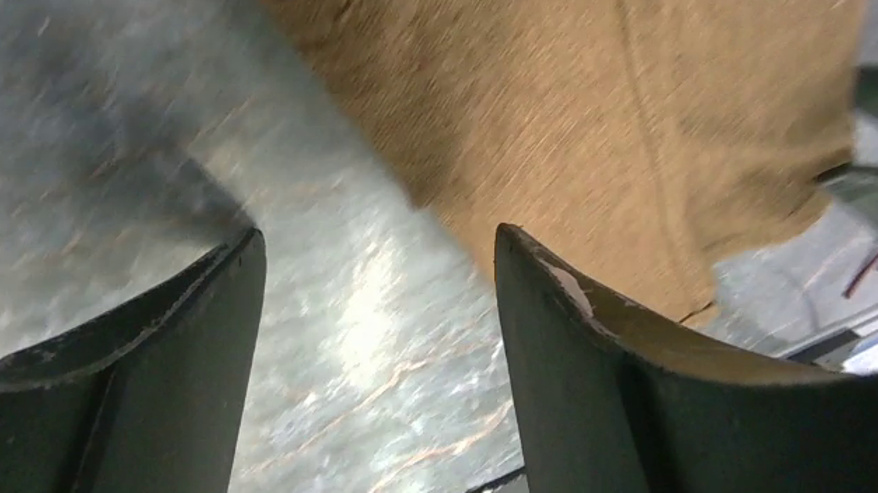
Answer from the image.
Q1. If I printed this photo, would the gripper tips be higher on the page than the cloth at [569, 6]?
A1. No.

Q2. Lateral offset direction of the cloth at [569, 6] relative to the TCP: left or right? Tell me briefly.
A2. Should be right.

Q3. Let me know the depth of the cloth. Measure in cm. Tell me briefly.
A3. Somewhere near 15.0 centimetres.

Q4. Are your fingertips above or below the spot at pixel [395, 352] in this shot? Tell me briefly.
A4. In the shot, the fingertips are above the spot at pixel [395, 352].

